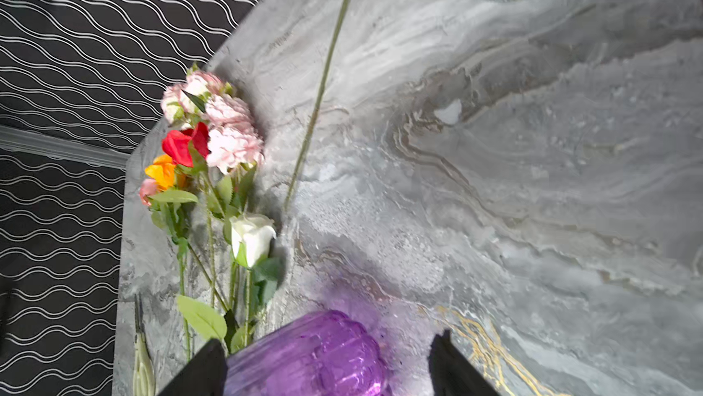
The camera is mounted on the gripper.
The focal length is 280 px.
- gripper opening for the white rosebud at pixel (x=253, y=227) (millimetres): 44
